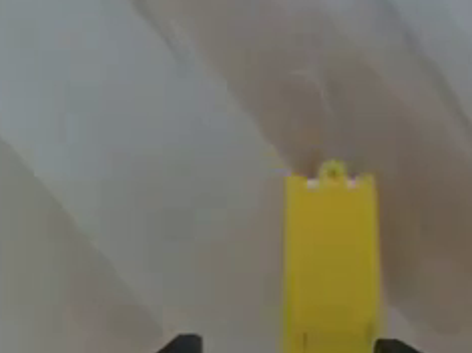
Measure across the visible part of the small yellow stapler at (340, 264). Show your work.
Real size ≈ 1.7 cm
Edges: (282, 264), (378, 264)
Apparent size = 378 - 282 = 96 px
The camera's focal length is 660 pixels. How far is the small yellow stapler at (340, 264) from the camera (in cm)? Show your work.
Distance from the camera = focal length * real size / apparent size = 660 * 1.7 / 96 = 11.7 cm
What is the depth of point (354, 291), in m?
0.115
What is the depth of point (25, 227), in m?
0.141
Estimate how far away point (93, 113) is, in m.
0.136
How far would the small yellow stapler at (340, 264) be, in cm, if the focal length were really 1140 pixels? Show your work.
Distance from the camera = focal length * real size / apparent size = 1140 * 1.7 / 96 = 20.2 cm
